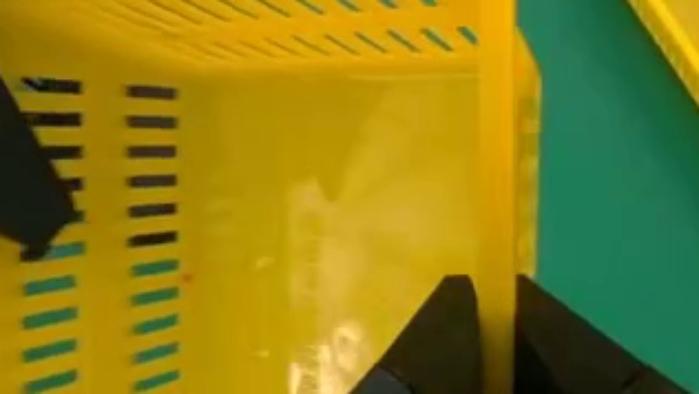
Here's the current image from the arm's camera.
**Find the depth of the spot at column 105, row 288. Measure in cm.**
16.3 cm

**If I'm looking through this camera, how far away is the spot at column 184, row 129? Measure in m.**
0.176 m

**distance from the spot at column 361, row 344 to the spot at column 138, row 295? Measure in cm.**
5.3 cm

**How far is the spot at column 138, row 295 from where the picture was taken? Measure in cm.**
17.2 cm

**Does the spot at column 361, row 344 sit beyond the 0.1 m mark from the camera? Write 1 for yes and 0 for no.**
1

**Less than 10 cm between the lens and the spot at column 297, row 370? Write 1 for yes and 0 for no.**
0

